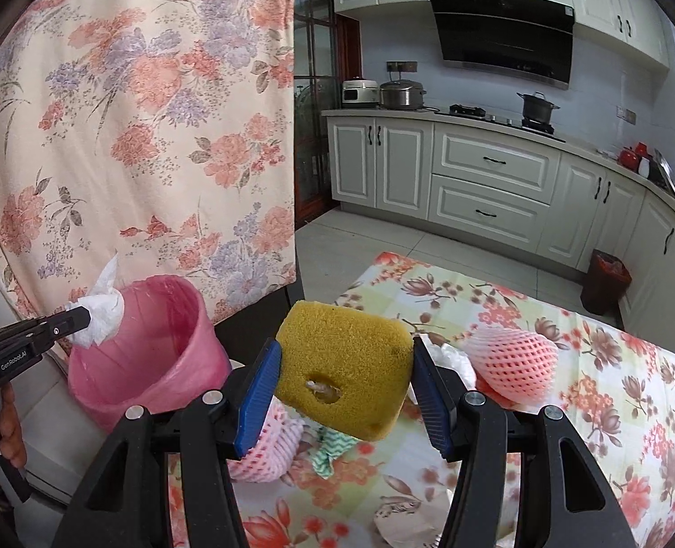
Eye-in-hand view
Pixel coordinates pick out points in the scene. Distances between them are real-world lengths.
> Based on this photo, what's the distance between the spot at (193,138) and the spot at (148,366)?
around 16.8 inches
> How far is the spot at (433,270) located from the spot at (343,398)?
around 15.6 inches
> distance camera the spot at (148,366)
around 15.9 inches
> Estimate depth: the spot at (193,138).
around 16.6 inches
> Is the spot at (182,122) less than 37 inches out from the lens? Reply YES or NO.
YES
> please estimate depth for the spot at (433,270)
around 18.0 inches
